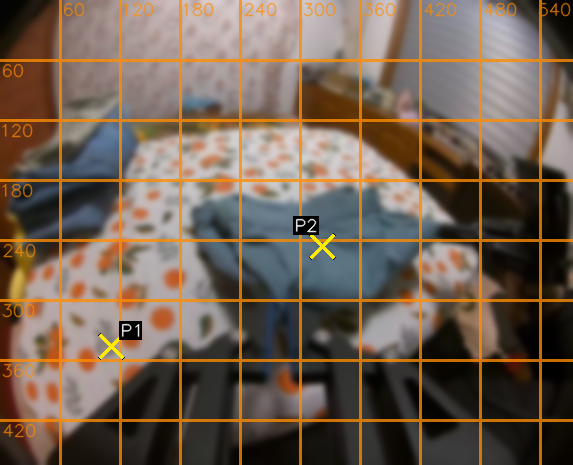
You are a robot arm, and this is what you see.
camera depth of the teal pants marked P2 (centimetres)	15.7
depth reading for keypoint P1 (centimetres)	12.3
